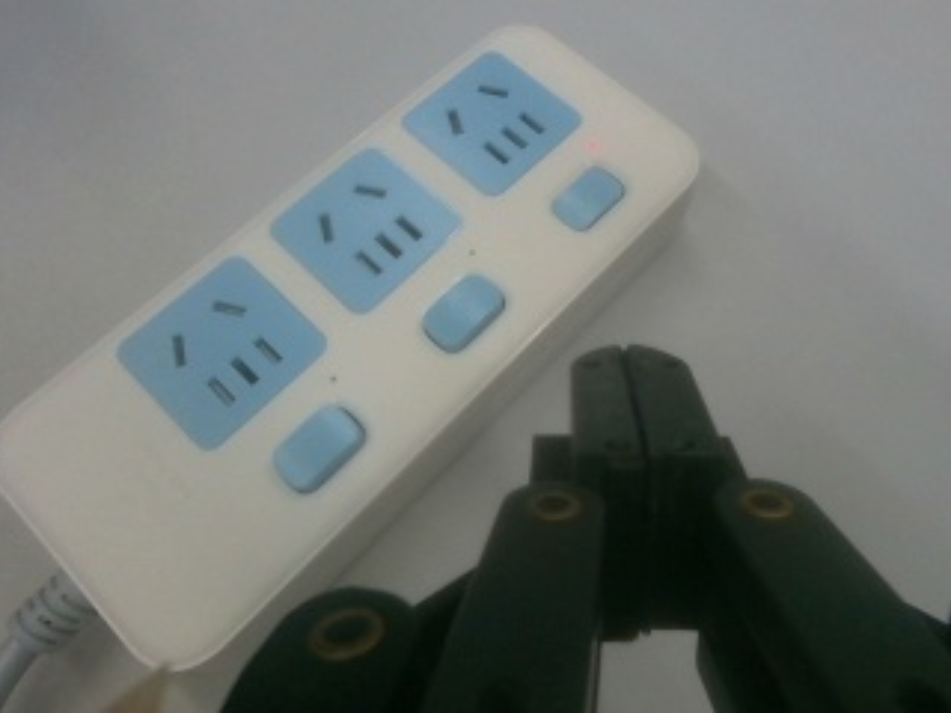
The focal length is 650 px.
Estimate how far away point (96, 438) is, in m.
0.134
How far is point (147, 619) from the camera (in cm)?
12.3
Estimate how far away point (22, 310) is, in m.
0.175
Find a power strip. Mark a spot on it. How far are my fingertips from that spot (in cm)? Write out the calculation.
Where the fingertips would meet: at (617, 393), depth ≈ 11.2 cm
Power strip: at (206, 464), depth ≈ 13.3 cm
Forward = object depth - fingertip depth = 13.3 - 11.2 = 2.1 cm
Right of the fingertips ≈ -8.3 cm
Down from the fingertips ≈ 1.6 cm
Distance = √(forward² + right² + down²) = √(2.1² + (-8.3)² + 1.6²) = 8.7 cm
